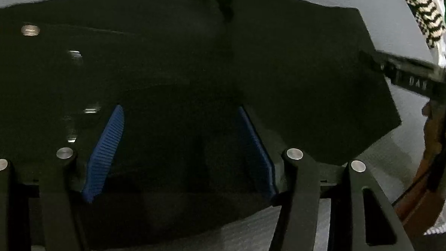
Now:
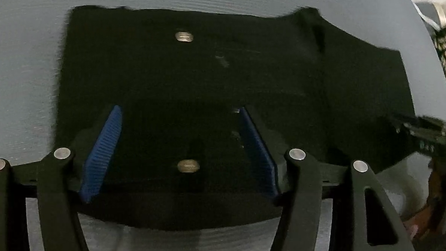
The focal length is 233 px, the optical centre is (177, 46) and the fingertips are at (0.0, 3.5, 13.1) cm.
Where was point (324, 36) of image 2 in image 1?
[232, 0]
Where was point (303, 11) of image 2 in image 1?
out of view
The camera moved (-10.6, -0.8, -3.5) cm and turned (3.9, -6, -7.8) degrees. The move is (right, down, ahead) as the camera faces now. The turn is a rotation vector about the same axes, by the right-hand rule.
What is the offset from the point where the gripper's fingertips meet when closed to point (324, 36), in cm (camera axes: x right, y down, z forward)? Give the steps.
In image 1: (232, 0)
Lens distortion: too large to triangulate
Depth by eye ≈ 27.4 cm
Right of the camera ≈ 20.2 cm
Down from the camera ≈ -1.5 cm
Offset = (right, down, depth) - fingertips = (20.2, -1.5, 27.4) - (0.0, 3.5, 13.1) = (20.2, -5.0, 14.3) cm
Between the fingers? no
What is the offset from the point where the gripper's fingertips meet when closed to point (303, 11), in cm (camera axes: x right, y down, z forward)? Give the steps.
In image 1: out of view, so can't triangulate
Depth by eye ≈ 28.8 cm
Right of the camera ≈ 17.6 cm
Down from the camera ≈ -4.9 cm
Offset = (right, down, depth) - fingertips = (17.6, -4.9, 28.8) - (0.0, 3.5, 13.1) = (17.6, -8.4, 15.7) cm
Between the fingers? no
